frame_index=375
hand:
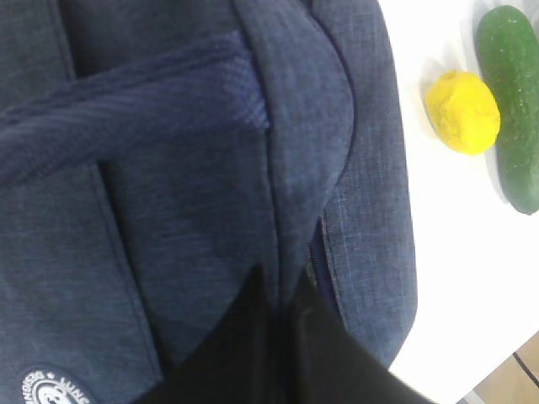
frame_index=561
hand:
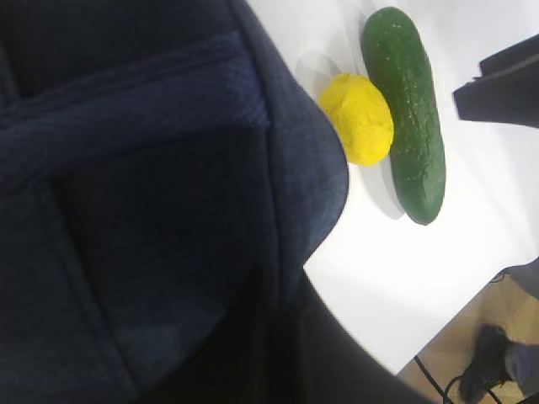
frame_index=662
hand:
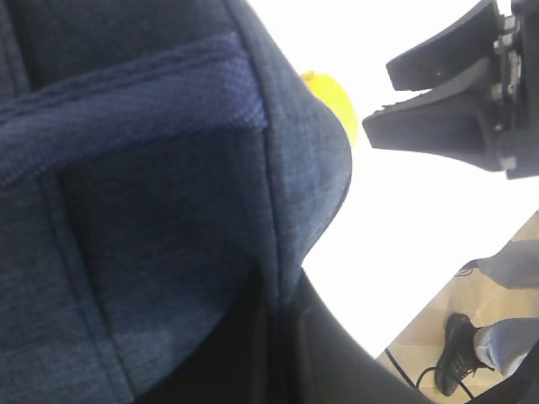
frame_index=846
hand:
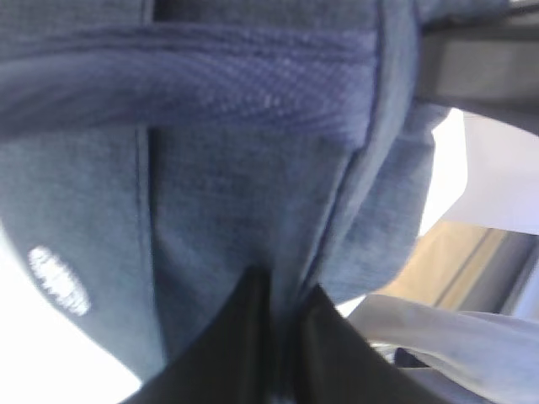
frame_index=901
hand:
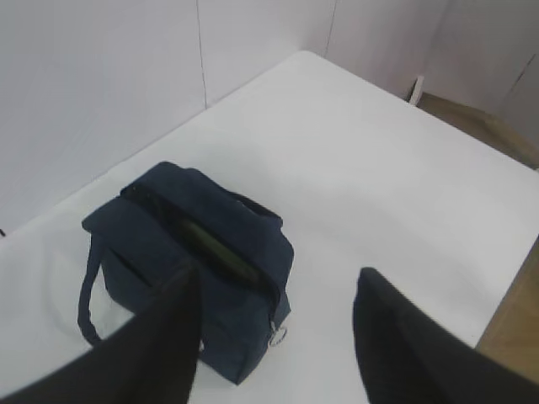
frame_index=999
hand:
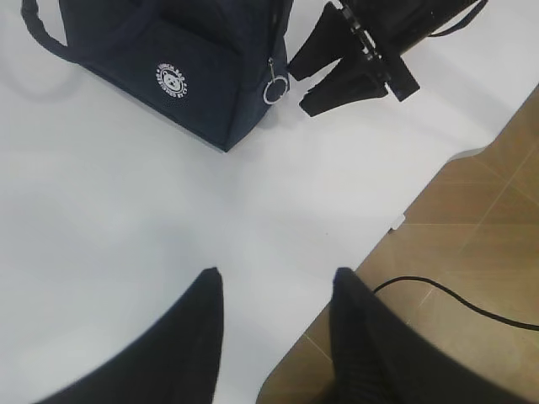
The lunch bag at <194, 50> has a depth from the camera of 31.9 cm.
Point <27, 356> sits 33.2 cm from the camera.
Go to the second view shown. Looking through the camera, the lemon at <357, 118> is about 27.3 cm away.
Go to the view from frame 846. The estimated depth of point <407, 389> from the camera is 6.4 cm.
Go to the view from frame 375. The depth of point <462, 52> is 34.0 cm.
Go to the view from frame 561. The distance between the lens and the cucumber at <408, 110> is 28.7 cm.
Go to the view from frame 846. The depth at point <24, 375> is 25.4 cm.
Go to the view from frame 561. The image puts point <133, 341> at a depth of 11.0 cm.
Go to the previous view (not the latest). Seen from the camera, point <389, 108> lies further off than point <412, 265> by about 25.6 cm.
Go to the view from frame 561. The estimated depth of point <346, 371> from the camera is 6.9 cm.
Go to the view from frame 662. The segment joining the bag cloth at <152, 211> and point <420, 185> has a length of 32.3 cm.
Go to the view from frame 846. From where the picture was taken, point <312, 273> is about 10.0 cm away.
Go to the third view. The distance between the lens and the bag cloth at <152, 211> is 11.4 cm.
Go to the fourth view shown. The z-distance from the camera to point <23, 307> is 24.6 cm.
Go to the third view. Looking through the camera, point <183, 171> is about 11.0 cm away.
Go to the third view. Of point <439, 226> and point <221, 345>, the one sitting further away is point <439, 226>.
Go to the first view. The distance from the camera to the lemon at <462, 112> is 30.2 cm.
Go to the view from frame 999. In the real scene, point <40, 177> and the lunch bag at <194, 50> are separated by 20.9 cm, point to point.
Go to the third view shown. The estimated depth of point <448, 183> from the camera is 40.8 cm.
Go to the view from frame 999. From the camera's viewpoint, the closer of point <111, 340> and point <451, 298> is point <111, 340>.
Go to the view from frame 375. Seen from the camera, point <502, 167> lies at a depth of 33.7 cm.
